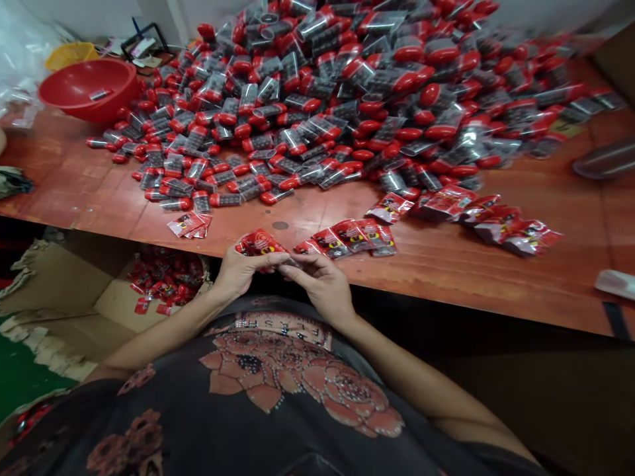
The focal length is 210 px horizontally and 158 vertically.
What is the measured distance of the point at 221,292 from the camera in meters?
0.258

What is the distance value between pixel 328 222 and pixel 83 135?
75.9 centimetres

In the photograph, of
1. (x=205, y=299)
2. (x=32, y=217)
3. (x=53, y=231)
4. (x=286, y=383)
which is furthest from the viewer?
(x=53, y=231)

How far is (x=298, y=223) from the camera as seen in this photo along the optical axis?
1.444 ft

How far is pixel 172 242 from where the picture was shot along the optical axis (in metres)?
0.373

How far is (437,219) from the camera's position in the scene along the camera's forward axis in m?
0.497

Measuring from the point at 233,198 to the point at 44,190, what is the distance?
53.7 cm

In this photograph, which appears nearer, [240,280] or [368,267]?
[240,280]

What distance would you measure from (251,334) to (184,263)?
0.543 m

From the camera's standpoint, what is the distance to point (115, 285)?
60.4 centimetres

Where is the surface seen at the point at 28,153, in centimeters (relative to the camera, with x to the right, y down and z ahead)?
(-81.6, -33.6, 35.3)

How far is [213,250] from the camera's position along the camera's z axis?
15.14 inches

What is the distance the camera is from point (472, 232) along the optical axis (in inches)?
20.05

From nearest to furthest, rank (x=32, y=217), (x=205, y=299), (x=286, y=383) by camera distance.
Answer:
(x=286, y=383) < (x=205, y=299) < (x=32, y=217)

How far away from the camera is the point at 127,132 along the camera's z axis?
1.335 feet

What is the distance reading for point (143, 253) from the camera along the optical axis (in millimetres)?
659

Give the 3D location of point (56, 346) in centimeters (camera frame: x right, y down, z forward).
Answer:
(-62.2, 36.4, 32.3)

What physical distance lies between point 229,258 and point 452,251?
406 millimetres

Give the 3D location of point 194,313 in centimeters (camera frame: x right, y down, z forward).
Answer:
(-16.1, 13.9, 24.7)

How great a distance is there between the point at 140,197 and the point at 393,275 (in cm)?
58.1

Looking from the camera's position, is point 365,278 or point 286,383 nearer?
point 286,383

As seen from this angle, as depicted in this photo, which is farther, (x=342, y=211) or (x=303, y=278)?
(x=342, y=211)

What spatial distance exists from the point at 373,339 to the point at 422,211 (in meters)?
0.319
